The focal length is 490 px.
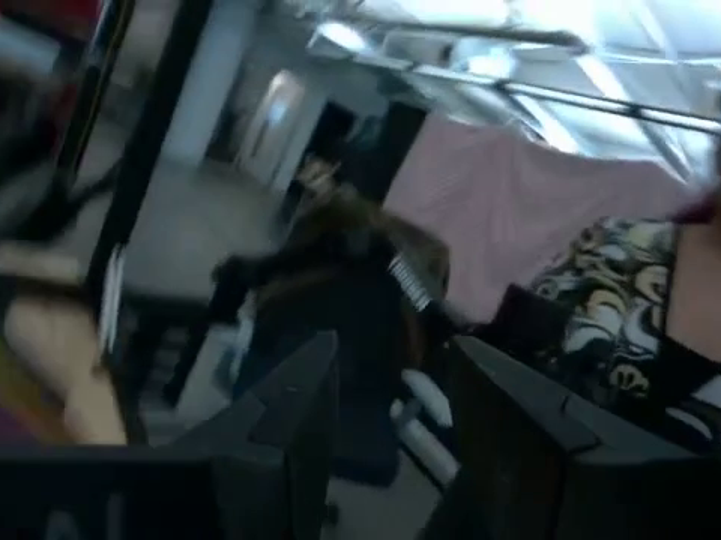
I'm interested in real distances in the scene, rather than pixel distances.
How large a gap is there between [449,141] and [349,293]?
1557 mm

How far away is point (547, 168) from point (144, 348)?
2.144 m

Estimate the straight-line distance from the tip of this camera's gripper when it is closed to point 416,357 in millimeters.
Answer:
1556

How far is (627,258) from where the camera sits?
0.743 meters

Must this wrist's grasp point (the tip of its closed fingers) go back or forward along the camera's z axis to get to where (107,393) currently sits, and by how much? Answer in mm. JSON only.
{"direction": "forward", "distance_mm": 532}

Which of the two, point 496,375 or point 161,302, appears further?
point 161,302

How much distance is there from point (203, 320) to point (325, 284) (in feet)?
2.057

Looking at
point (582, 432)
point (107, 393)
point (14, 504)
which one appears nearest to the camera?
point (14, 504)

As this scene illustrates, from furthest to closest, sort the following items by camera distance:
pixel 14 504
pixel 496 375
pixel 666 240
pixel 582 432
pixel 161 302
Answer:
pixel 161 302, pixel 666 240, pixel 496 375, pixel 582 432, pixel 14 504

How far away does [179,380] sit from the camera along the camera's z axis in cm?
95.2

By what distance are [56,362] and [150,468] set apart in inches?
29.13

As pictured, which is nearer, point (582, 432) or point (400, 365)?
point (582, 432)

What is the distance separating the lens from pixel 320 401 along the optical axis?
0.253 ft

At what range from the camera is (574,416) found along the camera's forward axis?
6.8 centimetres

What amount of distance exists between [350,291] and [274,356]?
13.25 inches

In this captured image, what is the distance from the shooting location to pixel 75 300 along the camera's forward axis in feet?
2.637

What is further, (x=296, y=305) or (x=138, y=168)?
(x=296, y=305)

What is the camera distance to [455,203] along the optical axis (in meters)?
2.669

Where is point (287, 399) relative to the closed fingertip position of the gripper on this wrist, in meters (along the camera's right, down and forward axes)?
(-0.020, -0.001, -0.038)

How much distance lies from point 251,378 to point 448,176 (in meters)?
1.681

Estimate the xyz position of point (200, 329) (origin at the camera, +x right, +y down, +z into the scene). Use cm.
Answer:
(-31.2, 11.6, 94.3)

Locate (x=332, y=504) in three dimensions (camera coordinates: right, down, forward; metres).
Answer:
(-0.117, 0.978, 2.004)

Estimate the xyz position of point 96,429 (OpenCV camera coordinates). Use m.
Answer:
(-0.315, 0.191, 0.571)

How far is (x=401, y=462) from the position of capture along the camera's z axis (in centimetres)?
143.5

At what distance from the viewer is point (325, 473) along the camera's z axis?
0.284ft

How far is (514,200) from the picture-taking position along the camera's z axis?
2.492 m

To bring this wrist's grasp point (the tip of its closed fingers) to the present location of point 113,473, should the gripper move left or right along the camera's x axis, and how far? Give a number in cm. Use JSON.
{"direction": "left", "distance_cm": 2.7}
